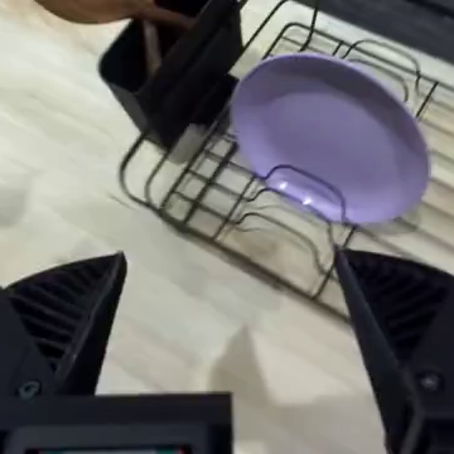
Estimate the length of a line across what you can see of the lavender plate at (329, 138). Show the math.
True size ≈ 17.0 cm
Opposite edges: (238, 83), (424, 190)
Apparent size = sqrt((424 - 238)^2 + (190 - 83)^2) = 215 px
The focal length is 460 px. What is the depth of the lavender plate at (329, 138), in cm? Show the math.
Depth = focal length * true size / apparent size = 460 * 17.0 / 215 = 36.4 cm
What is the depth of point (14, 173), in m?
0.507
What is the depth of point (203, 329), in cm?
43.3
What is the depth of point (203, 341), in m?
0.429
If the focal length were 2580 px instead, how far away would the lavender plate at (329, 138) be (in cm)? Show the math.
Depth = focal length * true size / apparent size = 2580 * 17.0 / 215 = 204.0 cm
